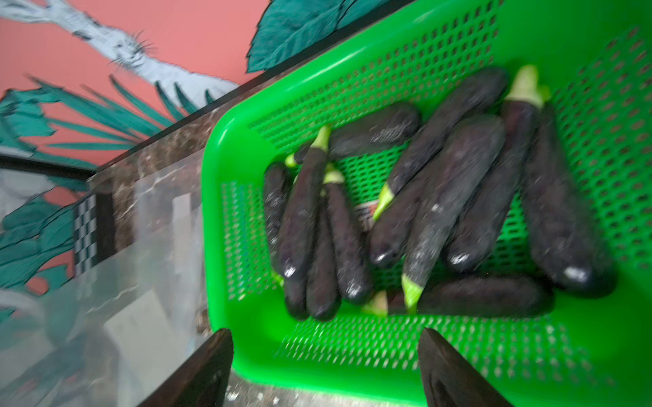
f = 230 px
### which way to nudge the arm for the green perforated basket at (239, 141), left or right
Left

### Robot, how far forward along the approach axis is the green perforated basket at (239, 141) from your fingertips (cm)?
22 centimetres

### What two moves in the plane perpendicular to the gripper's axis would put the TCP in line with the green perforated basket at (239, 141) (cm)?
Left by 10 centimetres and up by 3 centimetres

